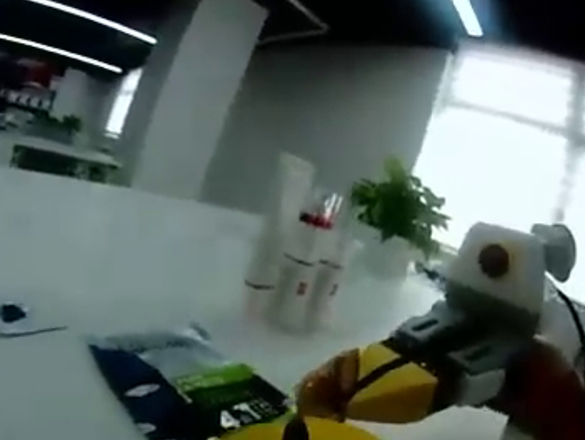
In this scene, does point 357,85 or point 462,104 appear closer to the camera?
point 462,104

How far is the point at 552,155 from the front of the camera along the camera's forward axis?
2026 millimetres

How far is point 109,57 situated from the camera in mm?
4433

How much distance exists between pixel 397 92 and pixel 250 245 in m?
2.457

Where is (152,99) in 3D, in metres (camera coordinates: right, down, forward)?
(-1.129, -1.010, 2.625)

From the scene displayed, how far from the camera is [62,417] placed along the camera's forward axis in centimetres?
14.0

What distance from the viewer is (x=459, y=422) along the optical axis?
278 millimetres

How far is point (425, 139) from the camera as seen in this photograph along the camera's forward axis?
2.567 metres

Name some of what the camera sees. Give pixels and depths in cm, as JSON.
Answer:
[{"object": "tall white tube", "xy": [285, 219], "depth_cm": 40.0}, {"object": "small card", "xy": [14, 317], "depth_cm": 20.3}, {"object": "potted plant", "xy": [402, 212], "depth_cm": 111.6}]

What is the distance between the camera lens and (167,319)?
309mm

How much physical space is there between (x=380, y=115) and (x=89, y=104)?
4118mm

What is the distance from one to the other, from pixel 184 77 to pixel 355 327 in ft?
8.942

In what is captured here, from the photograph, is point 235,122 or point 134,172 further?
point 235,122

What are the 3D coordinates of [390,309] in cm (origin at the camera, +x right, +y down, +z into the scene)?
(19.4, 17.2, 66.0)

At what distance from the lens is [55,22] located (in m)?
3.576

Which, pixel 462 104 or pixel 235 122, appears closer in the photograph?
pixel 462 104

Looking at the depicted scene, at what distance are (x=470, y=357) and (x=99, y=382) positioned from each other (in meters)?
0.226

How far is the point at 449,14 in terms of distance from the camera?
244.8cm
